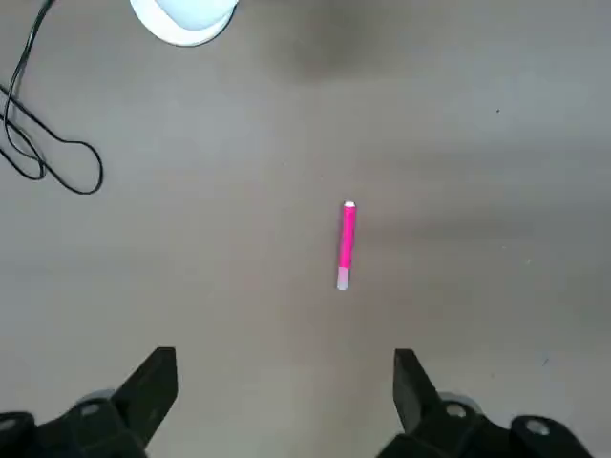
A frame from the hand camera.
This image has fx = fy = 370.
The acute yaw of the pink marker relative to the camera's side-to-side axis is 86 deg.
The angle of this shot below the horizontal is 77 deg.
